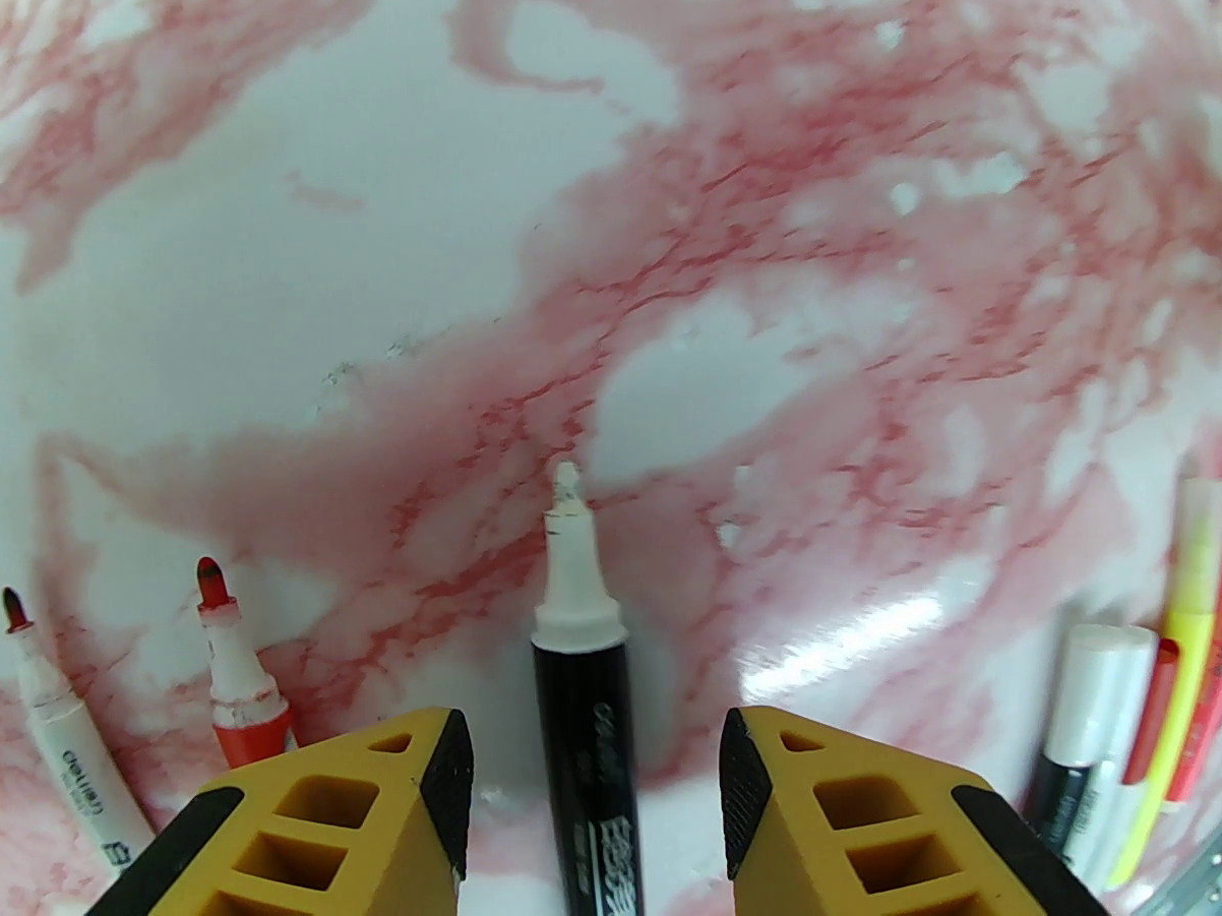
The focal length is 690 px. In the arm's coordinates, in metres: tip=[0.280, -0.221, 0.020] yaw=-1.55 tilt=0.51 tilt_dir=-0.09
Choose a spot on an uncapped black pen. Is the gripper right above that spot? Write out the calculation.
Uncapped black pen: pixel (582, 678)
Where the gripper would land: (555, 707)
Offset right in the picture ≈ 0.004 m
Offset up in the picture ≈ 0.004 m
Picture right, in the arm's axes = (cos(yaw), sin(yaw)) = (cos(-1.55), sin(-1.55)) = (0.021, -1.000)
Picture up, in the arm's axes = (-sin(yaw), cos(yaw)) = (1.000, 0.021)
Move = offset right × picture right + offset up × picture up = 0.004 × (0.021, -1.000) + 0.004 × (1.000, 0.021) = (0.004, -0.004) m
Goal = tip + move = (0.280, -0.221) + (0.004, -0.004) = (0.284, -0.225) m
Length of the move = √(0.004² + (-0.004)²) = 0.006 m
Lined up (within 0.02 m)? 0.006 < 0.02, so yes
